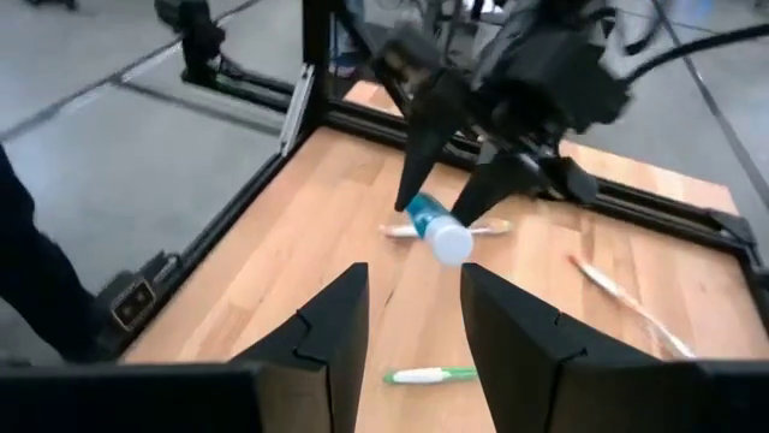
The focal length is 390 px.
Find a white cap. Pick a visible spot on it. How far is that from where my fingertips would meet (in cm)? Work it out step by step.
Where the fingertips would meet: pixel (420, 280), depth ≈ 10.9 cm
White cap: pixel (447, 235), depth ≈ 20.7 cm
Forward = object depth - fingertip depth = 20.7 - 10.9 = 9.8 cm
Right of the fingertips ≈ 2.4 cm
Down from the fingertips ≈ -0.7 cm
Total distance = √(forward² + right² + down²) = √(9.8² + 2.4² + (-0.7)²) = 10.1 cm
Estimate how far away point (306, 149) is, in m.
0.659
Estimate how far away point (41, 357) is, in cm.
113.0
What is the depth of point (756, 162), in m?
2.449
